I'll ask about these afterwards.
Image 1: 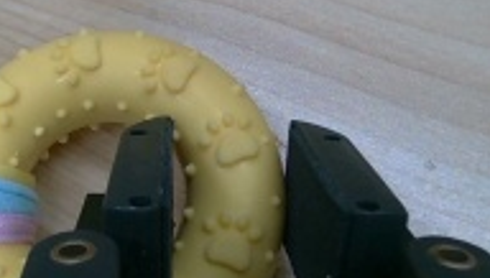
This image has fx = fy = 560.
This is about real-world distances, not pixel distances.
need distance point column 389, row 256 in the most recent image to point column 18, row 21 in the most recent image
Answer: 10.4 centimetres
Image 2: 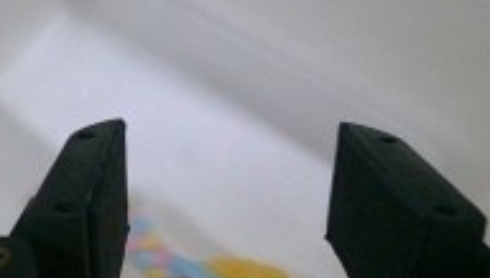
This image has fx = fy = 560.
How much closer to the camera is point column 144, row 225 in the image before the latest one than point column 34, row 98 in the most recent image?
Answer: 22.2 centimetres
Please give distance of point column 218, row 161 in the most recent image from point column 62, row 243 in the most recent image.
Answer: 20.9 centimetres
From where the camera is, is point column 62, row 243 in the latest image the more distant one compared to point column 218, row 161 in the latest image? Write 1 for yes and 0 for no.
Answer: 0
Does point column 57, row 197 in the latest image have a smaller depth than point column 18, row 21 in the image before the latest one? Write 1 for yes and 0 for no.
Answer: 1
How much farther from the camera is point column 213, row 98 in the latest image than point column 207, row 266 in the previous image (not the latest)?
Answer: 20.5 centimetres
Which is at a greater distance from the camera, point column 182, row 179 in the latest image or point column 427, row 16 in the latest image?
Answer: point column 182, row 179 in the latest image
